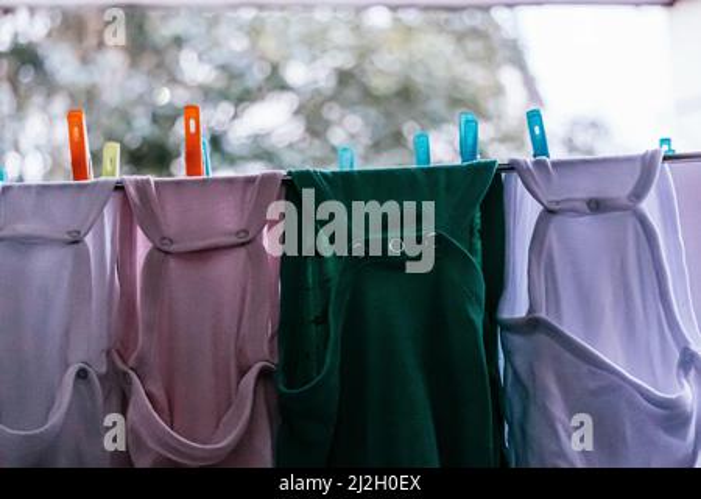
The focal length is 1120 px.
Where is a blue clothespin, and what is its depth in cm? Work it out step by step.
Position in the image: (468, 138)
Opposite edges: (468, 113), (468, 161)
Size in pixels = 161 - 113 = 48 px
Real size ~ 4.0 cm
Distance = focal length * real size / size in pixels = 1120 * 4.0 / 48 = 93.3 cm
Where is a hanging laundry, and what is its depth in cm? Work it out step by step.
Position in the image: (393, 320)
Opposite edges: (377, 463), (408, 170)
Size in pixels = sqrt((408 - 377)**2 + (463 - 170)**2) = 295 px
Real size ~ 23.4 cm
Distance = focal length * real size / size in pixels = 1120 * 23.4 / 295 = 88.8 cm
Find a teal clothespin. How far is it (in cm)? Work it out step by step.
Position in the image: (538, 134)
Opposite edges: (531, 109), (542, 156)
Size in pixels = sqrt((542 - 531)**2 + (156 - 109)**2) = 48 px
Real size ~ 4.0 cm
Distance = focal length * real size / size in pixels = 1120 * 4.0 / 48 = 93.3 cm
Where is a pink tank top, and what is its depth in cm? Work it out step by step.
Position in the image: (198, 322)
Opposite edges: (198, 181), (198, 465)
Size in pixels = 465 - 181 = 284 px
Real size ~ 23.1 cm
Distance = focal length * real size / size in pixels = 1120 * 23.1 / 284 = 91.1 cm
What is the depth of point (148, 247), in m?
0.931
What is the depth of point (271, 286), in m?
0.918
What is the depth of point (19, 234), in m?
0.915
